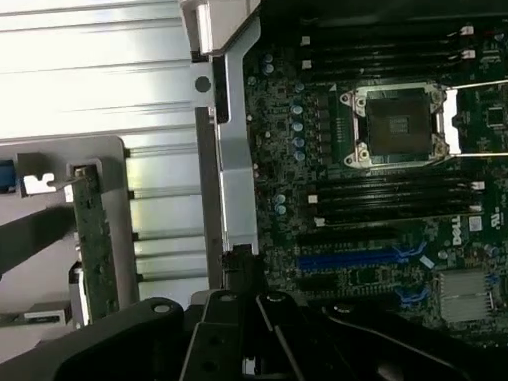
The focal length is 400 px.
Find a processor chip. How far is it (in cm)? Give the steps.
Position in the image: (398, 122)
Endpoints: (368, 129), (430, 124)
Apparent span = √((430 - 368)² + (129 - 124)²) = 62 px
Real span ≈ 5.6 cm
Depth = focal length × real span / apparent span = 400 × 5.6 / 62 = 36.1 cm
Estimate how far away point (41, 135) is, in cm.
36.8
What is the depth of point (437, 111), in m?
0.349
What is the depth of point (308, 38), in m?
0.331
